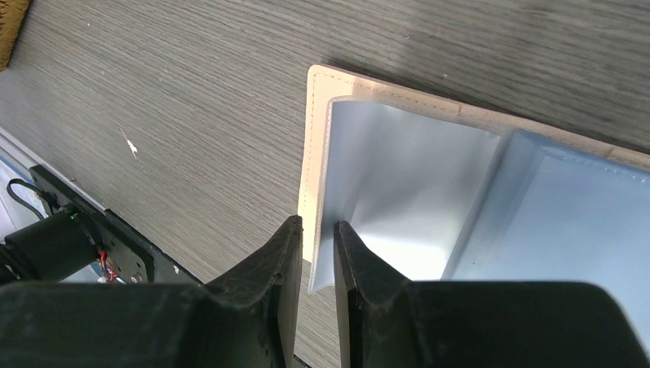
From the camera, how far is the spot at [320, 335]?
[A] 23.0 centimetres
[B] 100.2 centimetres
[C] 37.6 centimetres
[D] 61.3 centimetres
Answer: [A]
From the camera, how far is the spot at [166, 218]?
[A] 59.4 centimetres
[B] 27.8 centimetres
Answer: [B]
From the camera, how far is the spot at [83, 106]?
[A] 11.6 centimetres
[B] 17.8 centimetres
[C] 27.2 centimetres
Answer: [C]
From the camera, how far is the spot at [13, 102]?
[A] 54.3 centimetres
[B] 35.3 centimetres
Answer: [B]
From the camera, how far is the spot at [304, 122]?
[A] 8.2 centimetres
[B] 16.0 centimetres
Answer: [B]
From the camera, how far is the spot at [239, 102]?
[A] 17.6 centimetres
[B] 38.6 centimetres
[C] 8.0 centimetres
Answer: [A]
